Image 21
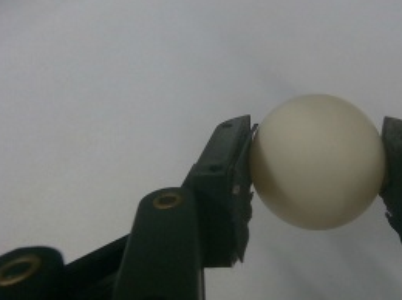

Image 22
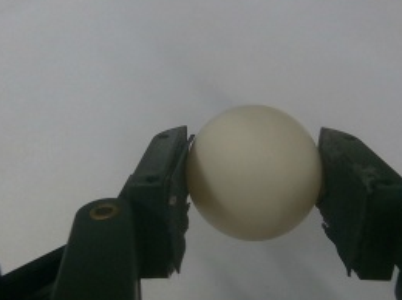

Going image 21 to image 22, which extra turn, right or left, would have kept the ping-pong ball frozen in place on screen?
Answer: left
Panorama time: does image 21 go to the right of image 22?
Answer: no
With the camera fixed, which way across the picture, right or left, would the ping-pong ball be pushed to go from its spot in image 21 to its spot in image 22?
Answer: left
